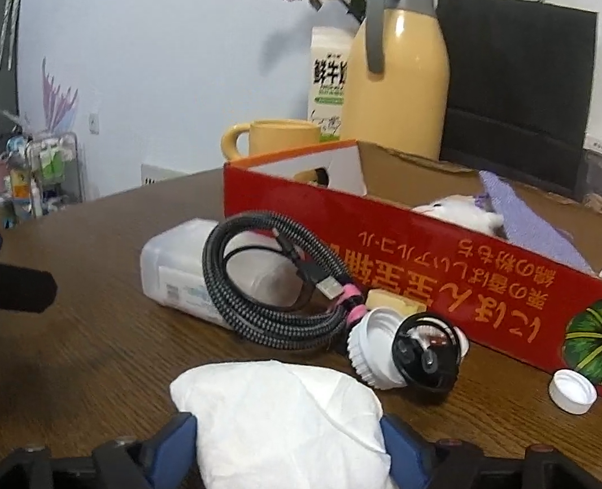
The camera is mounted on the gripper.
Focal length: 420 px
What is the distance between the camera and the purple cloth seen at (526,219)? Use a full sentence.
The distance between the camera and the purple cloth seen at (526,219) comes out to 29.6 centimeters.
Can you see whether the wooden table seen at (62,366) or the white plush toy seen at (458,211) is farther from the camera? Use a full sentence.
Of the wooden table seen at (62,366) and the white plush toy seen at (458,211), the more distant from the viewpoint is the white plush toy.
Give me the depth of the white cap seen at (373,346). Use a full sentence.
Measured from the camera, the white cap seen at (373,346) is 19.4 centimeters away.
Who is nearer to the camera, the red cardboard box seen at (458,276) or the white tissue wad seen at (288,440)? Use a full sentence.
Of the red cardboard box seen at (458,276) and the white tissue wad seen at (288,440), the one in front from the camera's view is the white tissue wad.
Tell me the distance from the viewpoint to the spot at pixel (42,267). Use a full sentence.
The distance between the camera and the spot at pixel (42,267) comes out to 30.0 centimeters.
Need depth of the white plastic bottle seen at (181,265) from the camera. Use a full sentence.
The depth of the white plastic bottle seen at (181,265) is 22.8 centimeters.
